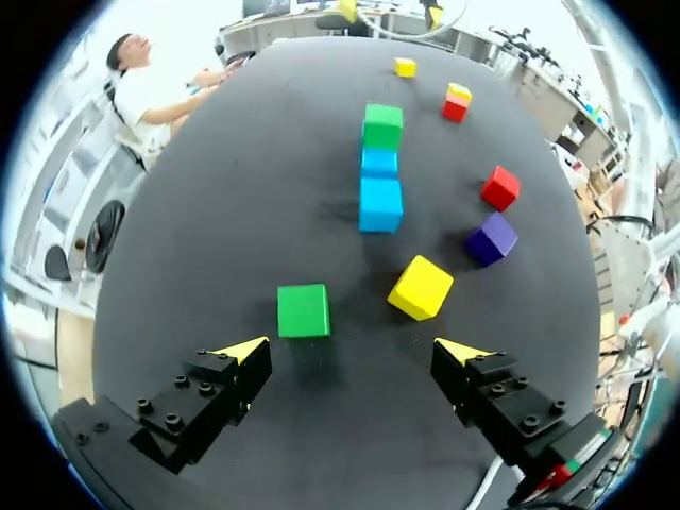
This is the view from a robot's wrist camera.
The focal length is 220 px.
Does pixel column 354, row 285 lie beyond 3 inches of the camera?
yes

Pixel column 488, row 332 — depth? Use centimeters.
15.4 centimeters

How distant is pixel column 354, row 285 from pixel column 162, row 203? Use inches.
9.7 inches

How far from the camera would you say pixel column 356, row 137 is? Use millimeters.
224 millimeters

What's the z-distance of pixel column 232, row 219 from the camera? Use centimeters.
18.4 centimeters

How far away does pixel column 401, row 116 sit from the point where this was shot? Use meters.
0.154 meters

